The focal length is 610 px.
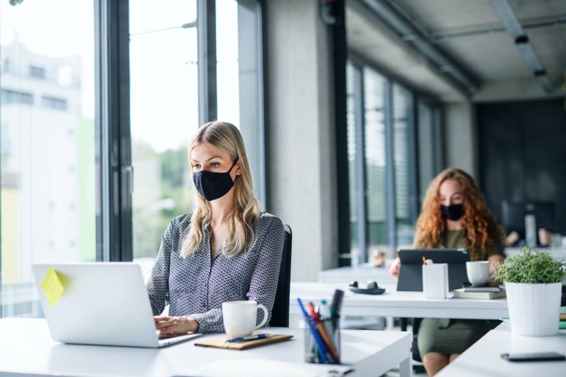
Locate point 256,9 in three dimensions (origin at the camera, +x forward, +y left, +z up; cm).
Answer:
(479, 21, 140)

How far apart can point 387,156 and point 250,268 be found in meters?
5.95

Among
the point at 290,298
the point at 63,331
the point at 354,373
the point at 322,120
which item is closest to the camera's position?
the point at 354,373

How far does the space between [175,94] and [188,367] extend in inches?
108

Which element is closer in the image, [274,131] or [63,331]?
[63,331]

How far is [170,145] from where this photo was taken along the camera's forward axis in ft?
13.4

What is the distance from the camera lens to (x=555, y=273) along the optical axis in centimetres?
165

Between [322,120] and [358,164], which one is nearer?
[322,120]

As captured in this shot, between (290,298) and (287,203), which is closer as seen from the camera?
(290,298)

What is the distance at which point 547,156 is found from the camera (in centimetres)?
963

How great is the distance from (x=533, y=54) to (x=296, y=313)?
6.00 metres

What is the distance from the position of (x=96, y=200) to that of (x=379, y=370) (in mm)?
2104

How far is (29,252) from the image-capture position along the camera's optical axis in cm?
282

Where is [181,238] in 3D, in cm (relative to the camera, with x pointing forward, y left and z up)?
(216, 36, -17)

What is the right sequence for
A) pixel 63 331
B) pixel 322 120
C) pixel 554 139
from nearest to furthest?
pixel 63 331, pixel 322 120, pixel 554 139

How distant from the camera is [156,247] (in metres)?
4.66

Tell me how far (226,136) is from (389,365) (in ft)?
3.20

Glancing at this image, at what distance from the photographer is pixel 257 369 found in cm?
132

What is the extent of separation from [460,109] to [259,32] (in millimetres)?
6075

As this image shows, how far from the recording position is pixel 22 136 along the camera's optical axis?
9.14 ft

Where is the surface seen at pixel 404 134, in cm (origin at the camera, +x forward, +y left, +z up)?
(884, -176, 78)

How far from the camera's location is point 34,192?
2854mm

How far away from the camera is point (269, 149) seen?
4777 millimetres
